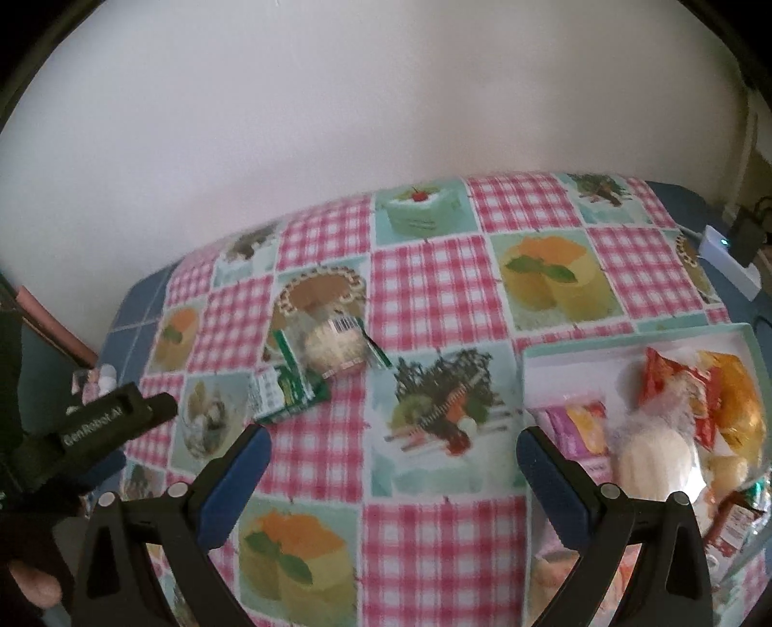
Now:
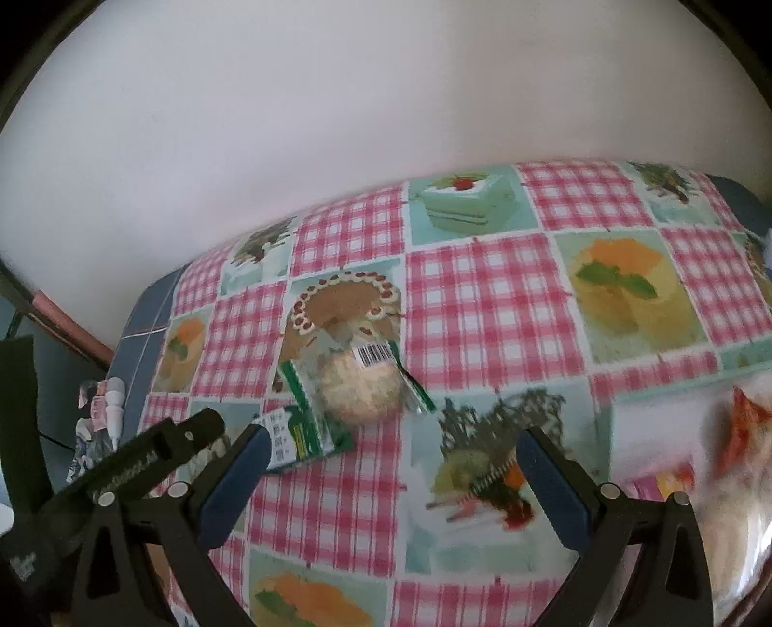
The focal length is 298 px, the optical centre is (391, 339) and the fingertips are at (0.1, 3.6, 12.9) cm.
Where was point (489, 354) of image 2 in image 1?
[433, 325]
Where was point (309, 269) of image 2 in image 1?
[292, 265]
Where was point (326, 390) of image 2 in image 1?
[308, 350]
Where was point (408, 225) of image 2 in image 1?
[373, 230]
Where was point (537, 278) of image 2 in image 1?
[473, 269]
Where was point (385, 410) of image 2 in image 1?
[353, 364]
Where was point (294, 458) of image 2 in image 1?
[282, 406]
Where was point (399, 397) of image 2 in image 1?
[364, 356]
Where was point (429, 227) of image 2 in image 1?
[390, 231]
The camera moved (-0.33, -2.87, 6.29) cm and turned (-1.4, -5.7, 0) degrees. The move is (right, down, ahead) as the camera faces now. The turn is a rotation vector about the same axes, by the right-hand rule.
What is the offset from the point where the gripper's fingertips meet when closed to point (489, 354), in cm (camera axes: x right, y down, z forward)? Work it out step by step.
Same point in image 1: (433, 325)
Lens distortion: small
With the camera's turn undone = (433, 325) rotated by (1.4, 5.7, 0) degrees = (464, 317)
Disparity in y = 317 - 354 = -37 px
Pixels from centre = 317 - 339 = -22 px
Depth = (focal length * move down - pixels from centre * move ahead) / disparity = (298 * (-2.87) - (-22) * 6.29) / (-37) = (-855.26 - (-138.38)) / (-37) = -716.88 / (-37) = 19.4 cm
Right of the camera ≈ 6.7 cm
Down from the camera ≈ 1.0 cm
From the fingertips = (right, down, depth) - fingertips = (6.7, 1.0, 19.4) - (0.1, 3.6, 12.9) = (6.6, -2.6, 6.5) cm
Is that point where the fingertips would close? no
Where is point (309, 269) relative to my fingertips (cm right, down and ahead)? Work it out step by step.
Same point in image 1: (292, 265)
Lens distortion: too large to triangulate
Depth ≈ 28.2 cm
Right of the camera ≈ -8.1 cm
Down from the camera ≈ -6.9 cm
From the fingertips = (right, down, depth) - fingertips = (-8.1, -6.9, 28.2) - (0.1, 3.6, 12.9) = (-8.2, -10.5, 15.3) cm
Is that point where the fingertips would close? no
